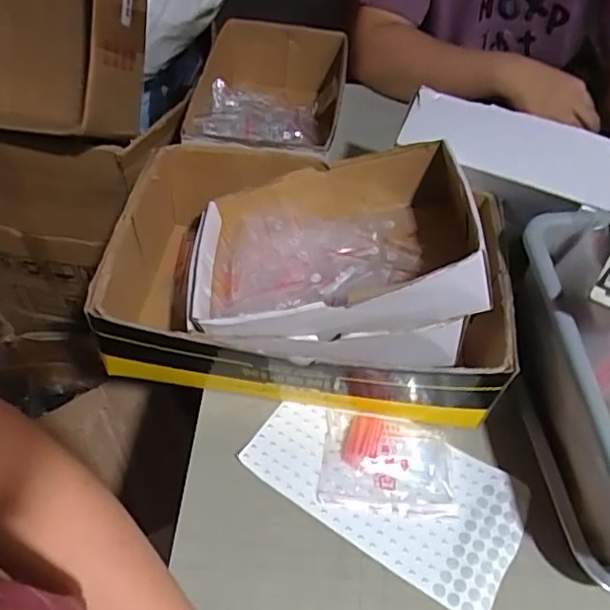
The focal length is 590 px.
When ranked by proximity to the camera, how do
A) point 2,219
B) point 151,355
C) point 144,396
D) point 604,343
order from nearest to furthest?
point 604,343 < point 151,355 < point 2,219 < point 144,396

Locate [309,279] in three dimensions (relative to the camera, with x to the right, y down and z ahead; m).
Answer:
(0.004, -0.023, 0.536)

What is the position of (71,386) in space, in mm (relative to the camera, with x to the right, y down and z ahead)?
(-412, 144, 1046)

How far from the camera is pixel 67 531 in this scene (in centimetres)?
36.5

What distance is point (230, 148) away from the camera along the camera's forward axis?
621 mm

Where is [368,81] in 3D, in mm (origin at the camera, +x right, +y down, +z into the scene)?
(91, -318, 842)

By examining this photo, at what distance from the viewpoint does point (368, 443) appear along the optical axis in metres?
0.52

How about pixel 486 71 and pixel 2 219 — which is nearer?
pixel 486 71

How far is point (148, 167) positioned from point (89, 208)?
258 millimetres

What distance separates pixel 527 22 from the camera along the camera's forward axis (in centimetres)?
92.7

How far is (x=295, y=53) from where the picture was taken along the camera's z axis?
809 millimetres

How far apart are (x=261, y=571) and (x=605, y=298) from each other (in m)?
0.33

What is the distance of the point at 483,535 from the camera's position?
48.7 centimetres

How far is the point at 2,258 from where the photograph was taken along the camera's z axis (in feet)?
2.91

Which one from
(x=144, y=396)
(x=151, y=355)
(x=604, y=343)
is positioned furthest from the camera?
(x=144, y=396)

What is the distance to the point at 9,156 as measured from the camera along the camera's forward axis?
0.72 metres

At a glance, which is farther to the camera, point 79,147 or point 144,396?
point 144,396

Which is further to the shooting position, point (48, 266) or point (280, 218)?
point (48, 266)

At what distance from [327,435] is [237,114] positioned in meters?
0.41

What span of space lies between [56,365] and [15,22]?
559 mm

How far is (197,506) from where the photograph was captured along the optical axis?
491 mm

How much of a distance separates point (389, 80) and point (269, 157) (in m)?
0.31

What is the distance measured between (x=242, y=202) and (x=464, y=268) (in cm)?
24.8
